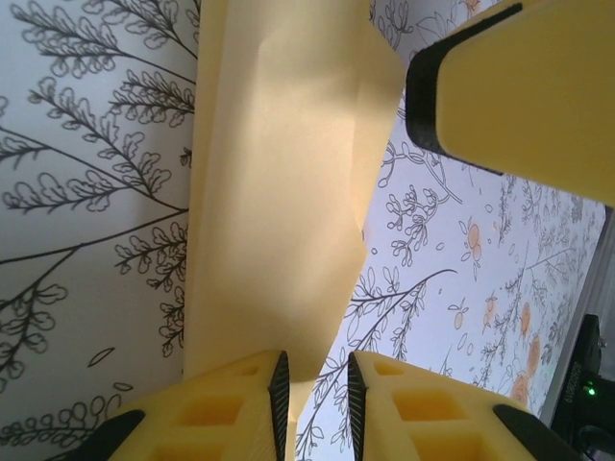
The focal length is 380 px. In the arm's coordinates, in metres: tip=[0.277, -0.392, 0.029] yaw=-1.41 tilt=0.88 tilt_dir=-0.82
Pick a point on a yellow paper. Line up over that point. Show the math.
Yellow paper: pixel (300, 85)
Where the gripper would land: (294, 359)
Gap right in the picture: about -0.010 m
Gap up in the picture: about 0.067 m
Picture right, in the arm's axes = (cos(yaw), sin(yaw)) = (cos(-1.41), sin(-1.41)) = (0.160, -0.987)
Picture up, in the arm's axes = (-sin(yaw), cos(yaw)) = (0.987, 0.160)
Move = gap right * picture right + gap up * picture up = -0.010 * (0.160, -0.987) + 0.067 * (0.987, 0.160) = (0.065, 0.021) m
Goal = tip + move = (0.277, -0.392) + (0.065, 0.021) = (0.342, -0.371) m
Distance to move = sqrt(0.065^2 + 0.021^2) = 0.068 m
Lined up already (within 0.02 m)? 0.068 >= 0.02, so no
